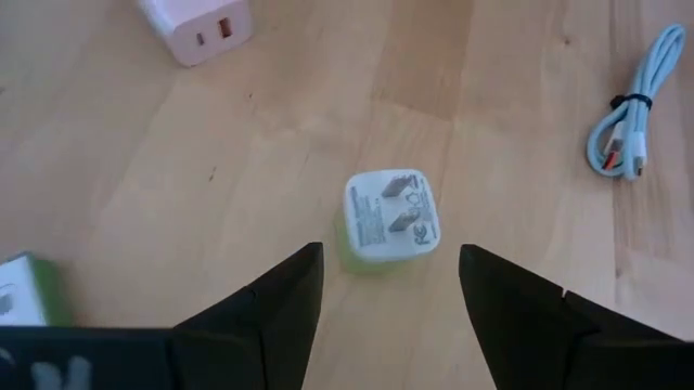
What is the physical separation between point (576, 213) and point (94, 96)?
0.242m

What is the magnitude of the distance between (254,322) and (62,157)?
0.465 feet

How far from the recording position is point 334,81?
0.605ft

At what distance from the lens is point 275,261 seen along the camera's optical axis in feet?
0.485

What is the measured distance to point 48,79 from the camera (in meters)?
0.161

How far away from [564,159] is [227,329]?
0.195 m

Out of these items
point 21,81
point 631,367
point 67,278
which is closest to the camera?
point 631,367

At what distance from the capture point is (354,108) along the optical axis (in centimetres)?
18.0

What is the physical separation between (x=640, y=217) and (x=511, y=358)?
0.167m

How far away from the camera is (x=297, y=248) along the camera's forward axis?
151 mm

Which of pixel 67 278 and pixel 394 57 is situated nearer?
pixel 67 278

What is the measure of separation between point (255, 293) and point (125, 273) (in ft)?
0.302

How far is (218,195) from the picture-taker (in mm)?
154

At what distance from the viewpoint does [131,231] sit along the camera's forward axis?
0.143 meters

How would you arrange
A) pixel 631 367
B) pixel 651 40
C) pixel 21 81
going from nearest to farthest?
pixel 631 367, pixel 21 81, pixel 651 40

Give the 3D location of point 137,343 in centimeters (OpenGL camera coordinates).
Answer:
(-2.3, -1.5, -3.7)

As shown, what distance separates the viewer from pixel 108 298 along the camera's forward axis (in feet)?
0.436

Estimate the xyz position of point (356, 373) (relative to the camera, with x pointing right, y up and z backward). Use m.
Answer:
(0.002, -0.069, -0.138)

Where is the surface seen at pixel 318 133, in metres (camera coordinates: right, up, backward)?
(-0.016, 0.032, -0.172)

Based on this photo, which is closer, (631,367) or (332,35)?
(631,367)

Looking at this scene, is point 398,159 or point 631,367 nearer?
point 631,367

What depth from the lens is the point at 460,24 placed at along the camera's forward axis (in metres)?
0.213

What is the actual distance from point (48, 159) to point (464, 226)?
0.613ft
